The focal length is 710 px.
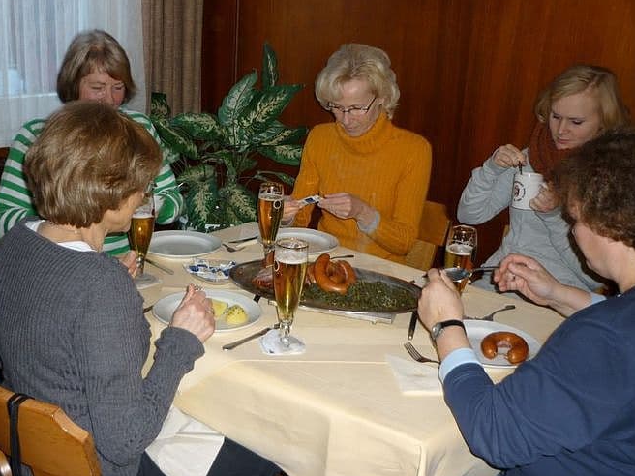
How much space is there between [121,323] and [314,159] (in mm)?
1793

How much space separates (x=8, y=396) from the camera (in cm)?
118

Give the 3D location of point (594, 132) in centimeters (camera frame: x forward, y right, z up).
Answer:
(248, 96, 37)

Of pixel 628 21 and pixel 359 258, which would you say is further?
pixel 628 21

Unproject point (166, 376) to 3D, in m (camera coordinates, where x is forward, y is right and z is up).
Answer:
(1.39, -0.30, -0.27)

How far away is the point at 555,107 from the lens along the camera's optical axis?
2.51 meters

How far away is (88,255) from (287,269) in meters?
0.41

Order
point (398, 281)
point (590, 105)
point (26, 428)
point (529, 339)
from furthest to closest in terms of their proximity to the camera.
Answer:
point (590, 105), point (398, 281), point (529, 339), point (26, 428)

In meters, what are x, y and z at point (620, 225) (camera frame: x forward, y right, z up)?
(1.22, 0.51, 0.02)

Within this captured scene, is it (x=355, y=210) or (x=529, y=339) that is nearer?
(x=529, y=339)

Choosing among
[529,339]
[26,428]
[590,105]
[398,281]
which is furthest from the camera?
[590,105]

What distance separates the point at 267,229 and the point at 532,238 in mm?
1050

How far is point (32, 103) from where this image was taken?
3223 mm

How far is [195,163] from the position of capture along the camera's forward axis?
408 cm

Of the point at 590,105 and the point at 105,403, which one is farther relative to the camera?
the point at 590,105

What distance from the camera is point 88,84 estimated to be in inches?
101

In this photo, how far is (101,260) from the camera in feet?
4.34

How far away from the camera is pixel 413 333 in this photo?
170 centimetres

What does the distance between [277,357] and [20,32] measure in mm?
2315

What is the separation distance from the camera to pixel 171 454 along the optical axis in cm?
158

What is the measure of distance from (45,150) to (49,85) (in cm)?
211

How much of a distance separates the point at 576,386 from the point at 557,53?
2283 mm

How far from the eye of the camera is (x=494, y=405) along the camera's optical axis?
47.6 inches
